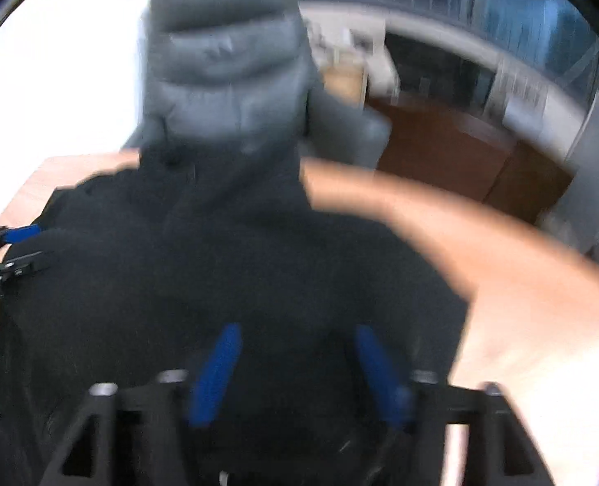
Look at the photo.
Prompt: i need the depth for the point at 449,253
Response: 7.6in

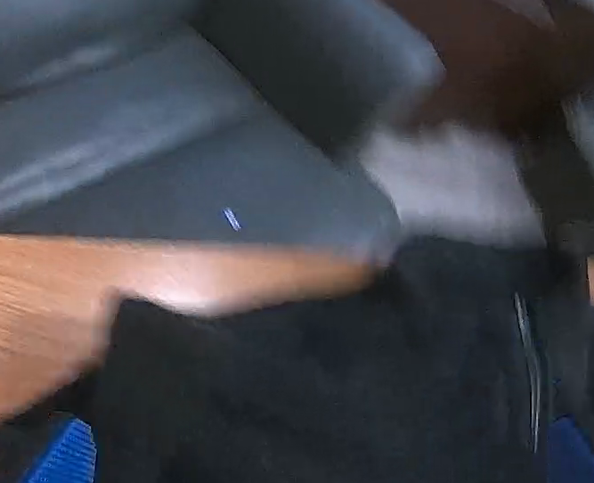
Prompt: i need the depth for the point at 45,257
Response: 9.1in

